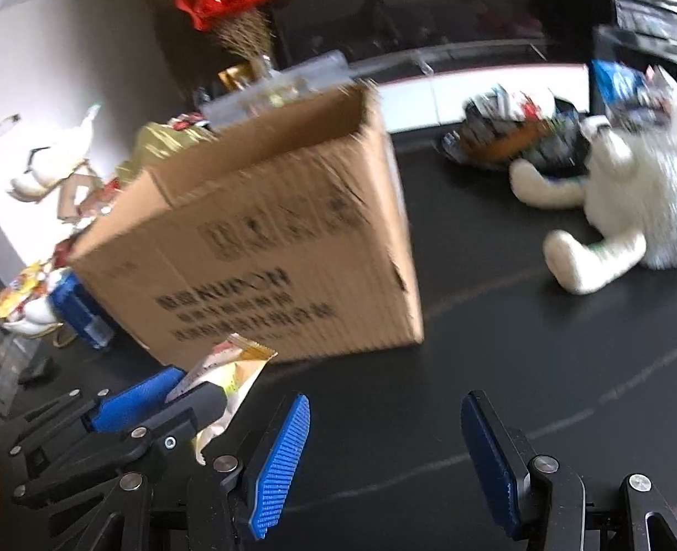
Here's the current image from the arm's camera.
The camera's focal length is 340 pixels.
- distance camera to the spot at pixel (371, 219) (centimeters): 16.1
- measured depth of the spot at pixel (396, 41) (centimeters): 125.4
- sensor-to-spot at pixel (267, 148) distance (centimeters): 28.7
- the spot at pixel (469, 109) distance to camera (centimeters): 37.9
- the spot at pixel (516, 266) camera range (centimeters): 25.6
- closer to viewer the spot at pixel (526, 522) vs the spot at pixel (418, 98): spot at pixel (526, 522)
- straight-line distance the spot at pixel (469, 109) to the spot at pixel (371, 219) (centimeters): 32.3
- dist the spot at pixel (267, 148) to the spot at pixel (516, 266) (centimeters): 23.8
